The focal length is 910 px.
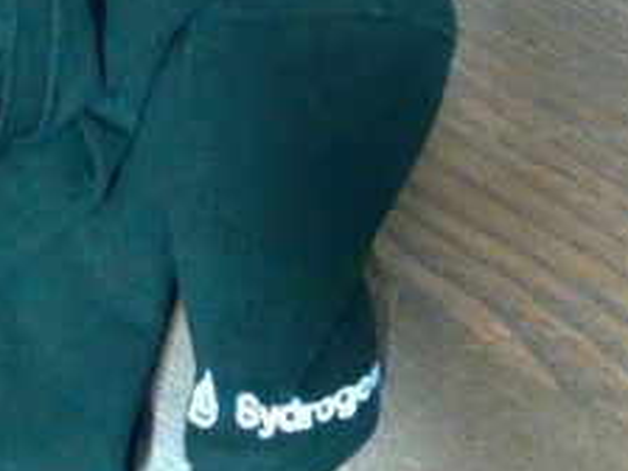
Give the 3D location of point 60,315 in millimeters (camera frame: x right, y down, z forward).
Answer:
(-80, 25, 289)

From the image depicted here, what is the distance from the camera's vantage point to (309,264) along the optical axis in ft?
0.93

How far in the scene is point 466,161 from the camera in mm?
322

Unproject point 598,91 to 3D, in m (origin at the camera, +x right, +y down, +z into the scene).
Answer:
(0.102, -0.052, 0.330)

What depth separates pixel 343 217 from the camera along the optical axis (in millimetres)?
293

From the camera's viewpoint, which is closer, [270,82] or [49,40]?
[49,40]

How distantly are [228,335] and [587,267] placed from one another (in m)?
0.12

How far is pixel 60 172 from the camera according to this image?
292 mm

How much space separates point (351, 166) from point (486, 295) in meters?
0.06

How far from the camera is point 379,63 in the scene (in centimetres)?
31.6

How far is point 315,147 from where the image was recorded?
0.990ft

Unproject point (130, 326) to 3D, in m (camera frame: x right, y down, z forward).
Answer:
(-0.058, 0.028, 0.287)

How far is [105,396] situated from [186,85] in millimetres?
104

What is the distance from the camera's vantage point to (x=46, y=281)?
29.1 centimetres

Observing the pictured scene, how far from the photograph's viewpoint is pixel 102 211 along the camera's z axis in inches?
11.53

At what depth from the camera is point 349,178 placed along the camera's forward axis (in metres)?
0.30

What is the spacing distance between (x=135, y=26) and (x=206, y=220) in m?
0.07

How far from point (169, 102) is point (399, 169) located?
0.08 meters

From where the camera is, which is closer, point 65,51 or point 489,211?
point 65,51

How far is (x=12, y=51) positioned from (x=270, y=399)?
133mm
